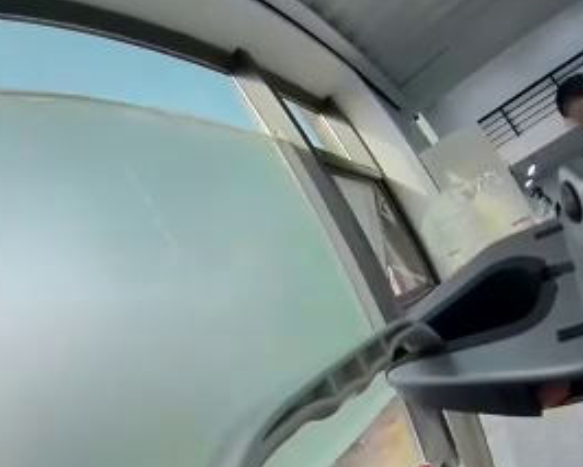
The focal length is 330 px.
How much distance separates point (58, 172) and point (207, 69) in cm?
116.6

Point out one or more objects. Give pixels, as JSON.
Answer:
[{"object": "window", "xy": [44, 325]}]

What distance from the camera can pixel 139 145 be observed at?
0.911 metres

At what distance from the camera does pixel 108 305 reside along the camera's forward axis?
0.570 meters

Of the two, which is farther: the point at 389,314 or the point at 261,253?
the point at 389,314

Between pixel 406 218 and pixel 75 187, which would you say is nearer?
pixel 75 187

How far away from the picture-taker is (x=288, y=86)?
2158 mm

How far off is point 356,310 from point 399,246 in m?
0.801

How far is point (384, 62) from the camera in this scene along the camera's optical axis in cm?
292.6

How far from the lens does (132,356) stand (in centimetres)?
54.6

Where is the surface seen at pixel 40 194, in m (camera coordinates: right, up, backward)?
(-0.521, 0.117, -0.597)

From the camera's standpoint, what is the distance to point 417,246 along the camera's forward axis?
2.148m

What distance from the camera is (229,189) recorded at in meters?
1.097

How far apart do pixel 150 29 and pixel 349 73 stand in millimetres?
1416

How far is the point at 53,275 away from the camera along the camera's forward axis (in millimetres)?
521

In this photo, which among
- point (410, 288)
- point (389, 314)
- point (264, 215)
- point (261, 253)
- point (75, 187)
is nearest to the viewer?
point (75, 187)

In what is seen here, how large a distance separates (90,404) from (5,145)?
2.038ft

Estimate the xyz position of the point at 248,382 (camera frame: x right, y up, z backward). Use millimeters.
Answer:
(-90, -345, -718)
